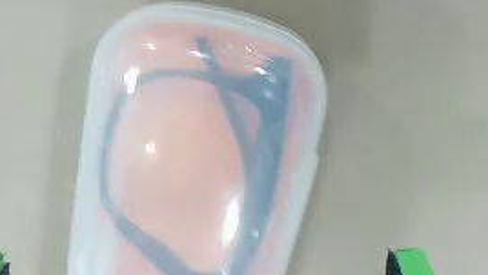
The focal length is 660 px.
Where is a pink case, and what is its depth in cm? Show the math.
Position in the image: (199, 197)
Edge pixels: (71, 232), (285, 269)
Apparent size = √((285 - 71)² + (269 - 232)²) = 217 px
True size ≈ 7.0 cm
Distance = focal length · true size / apparent size = 660 · 7.0 / 217 = 21.3 cm
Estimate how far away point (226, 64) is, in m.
0.187
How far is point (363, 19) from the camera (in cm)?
18.2
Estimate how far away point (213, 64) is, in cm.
18.7
